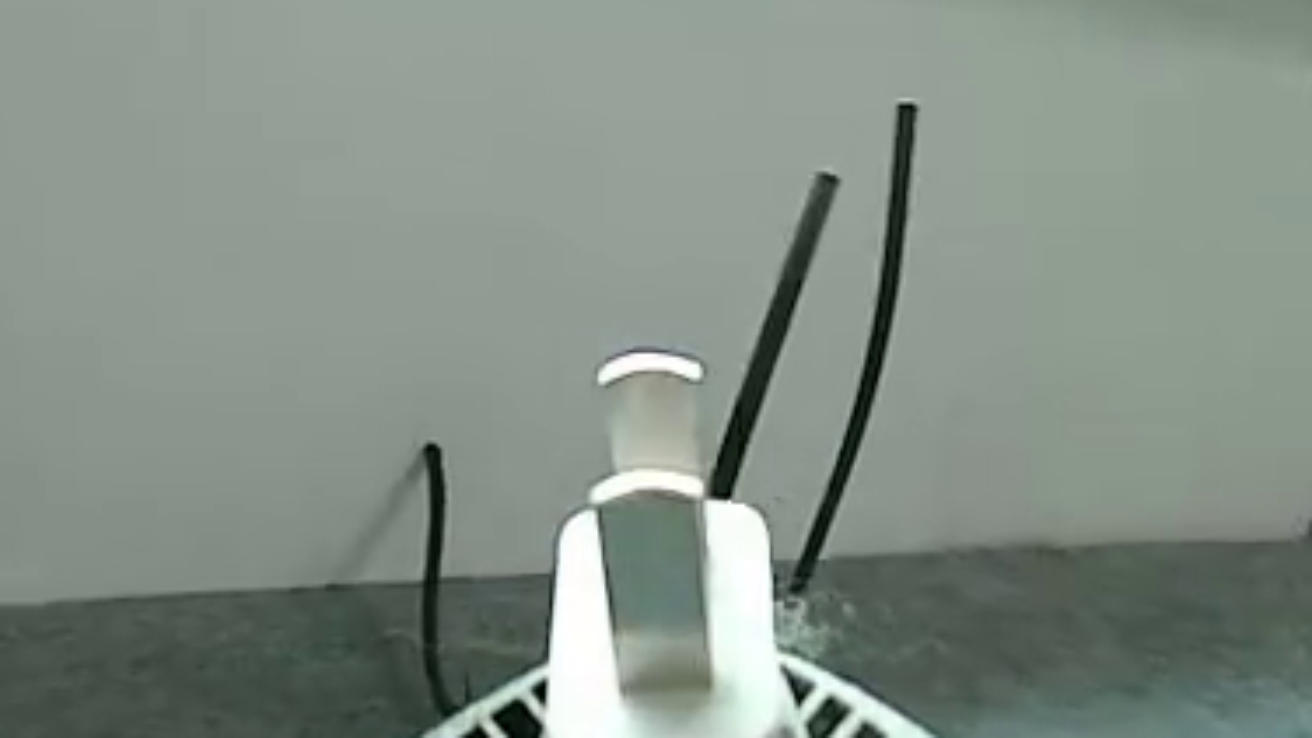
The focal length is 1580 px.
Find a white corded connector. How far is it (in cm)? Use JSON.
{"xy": [666, 690], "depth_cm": 11.7}
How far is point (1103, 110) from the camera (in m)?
0.521
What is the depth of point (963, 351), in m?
0.547
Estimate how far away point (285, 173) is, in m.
0.411
